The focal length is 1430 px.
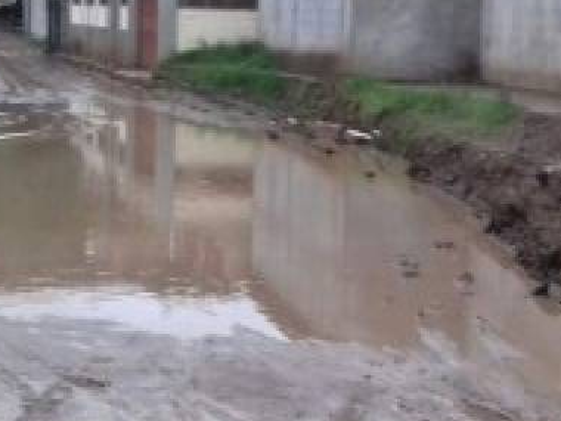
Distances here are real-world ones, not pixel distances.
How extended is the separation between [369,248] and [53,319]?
15.8 feet

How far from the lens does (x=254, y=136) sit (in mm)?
26084

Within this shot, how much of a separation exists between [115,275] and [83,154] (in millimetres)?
9829

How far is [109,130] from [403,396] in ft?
59.1

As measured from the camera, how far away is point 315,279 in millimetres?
12317

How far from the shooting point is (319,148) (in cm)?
2405

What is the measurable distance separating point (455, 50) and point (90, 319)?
20.0m

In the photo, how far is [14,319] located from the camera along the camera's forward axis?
9.96 m

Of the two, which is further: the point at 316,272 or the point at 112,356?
the point at 316,272

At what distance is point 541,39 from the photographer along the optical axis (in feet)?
80.3

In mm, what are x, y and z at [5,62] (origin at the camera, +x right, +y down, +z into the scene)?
(-9811, -5281, 50639)

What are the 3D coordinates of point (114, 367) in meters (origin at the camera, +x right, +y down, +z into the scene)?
(-1.02, 0.96, 8.76)

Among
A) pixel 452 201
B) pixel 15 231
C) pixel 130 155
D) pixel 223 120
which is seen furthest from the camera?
pixel 223 120

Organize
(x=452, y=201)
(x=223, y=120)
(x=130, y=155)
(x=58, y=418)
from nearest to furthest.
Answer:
(x=58, y=418) < (x=452, y=201) < (x=130, y=155) < (x=223, y=120)

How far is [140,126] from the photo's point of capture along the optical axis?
27.2 m

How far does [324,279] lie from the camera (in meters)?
12.3

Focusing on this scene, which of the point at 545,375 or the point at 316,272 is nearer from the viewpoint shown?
the point at 545,375

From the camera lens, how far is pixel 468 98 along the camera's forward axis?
22.4 m

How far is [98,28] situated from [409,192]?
36.9 metres

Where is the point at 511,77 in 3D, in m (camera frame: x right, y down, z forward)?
(4.08, -2.36, 26.17)

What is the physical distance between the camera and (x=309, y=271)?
12722mm

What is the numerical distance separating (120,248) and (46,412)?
556 cm

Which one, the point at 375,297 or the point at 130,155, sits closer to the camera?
the point at 375,297
